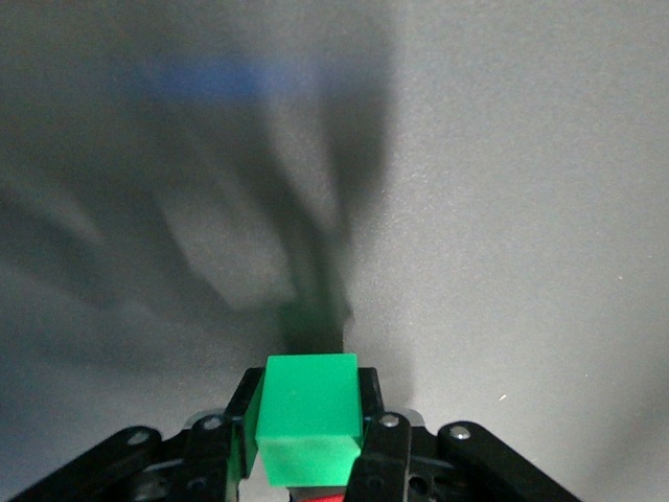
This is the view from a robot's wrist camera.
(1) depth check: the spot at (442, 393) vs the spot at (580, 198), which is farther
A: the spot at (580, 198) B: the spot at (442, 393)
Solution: B
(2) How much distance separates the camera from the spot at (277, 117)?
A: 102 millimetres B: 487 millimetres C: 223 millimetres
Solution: A
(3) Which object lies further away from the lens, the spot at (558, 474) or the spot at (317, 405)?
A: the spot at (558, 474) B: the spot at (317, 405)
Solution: A
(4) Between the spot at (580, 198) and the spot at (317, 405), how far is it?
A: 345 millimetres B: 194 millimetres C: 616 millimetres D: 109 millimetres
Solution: D
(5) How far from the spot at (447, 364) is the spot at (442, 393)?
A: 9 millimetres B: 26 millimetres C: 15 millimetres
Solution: B
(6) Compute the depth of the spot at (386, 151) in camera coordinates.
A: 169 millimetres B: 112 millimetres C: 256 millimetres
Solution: B
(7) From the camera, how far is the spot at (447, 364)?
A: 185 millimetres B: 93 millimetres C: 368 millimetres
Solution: A
